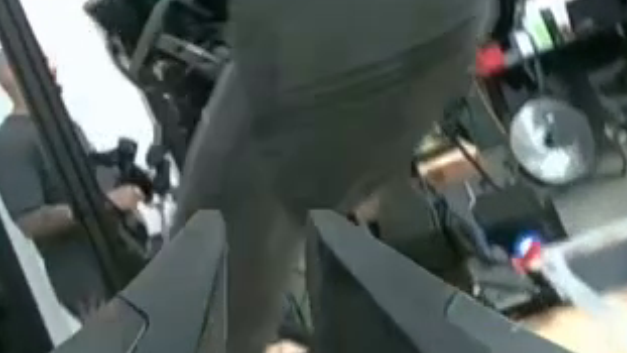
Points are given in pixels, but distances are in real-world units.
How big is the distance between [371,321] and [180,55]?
33.2 centimetres

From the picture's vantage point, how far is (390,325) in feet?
0.244

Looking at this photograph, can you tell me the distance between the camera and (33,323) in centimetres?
339.7

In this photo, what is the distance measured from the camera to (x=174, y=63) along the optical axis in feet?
1.294

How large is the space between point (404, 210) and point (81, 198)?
0.380 m

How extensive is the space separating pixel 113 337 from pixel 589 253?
19.47 inches

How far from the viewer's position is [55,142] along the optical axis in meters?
0.766

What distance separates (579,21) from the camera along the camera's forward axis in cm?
452.8

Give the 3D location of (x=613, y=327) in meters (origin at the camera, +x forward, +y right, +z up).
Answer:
(0.384, 0.158, -0.080)

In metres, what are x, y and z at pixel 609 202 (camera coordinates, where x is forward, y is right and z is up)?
(3.667, 1.510, -0.126)

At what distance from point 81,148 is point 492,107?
12.230ft

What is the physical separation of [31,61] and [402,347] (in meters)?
0.779

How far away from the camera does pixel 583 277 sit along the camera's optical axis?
0.501 metres

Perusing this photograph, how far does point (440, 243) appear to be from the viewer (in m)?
0.756

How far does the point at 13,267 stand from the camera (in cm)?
343.8

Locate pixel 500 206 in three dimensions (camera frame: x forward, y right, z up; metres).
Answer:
(2.461, 0.650, -0.102)

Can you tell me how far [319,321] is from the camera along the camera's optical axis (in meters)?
0.101
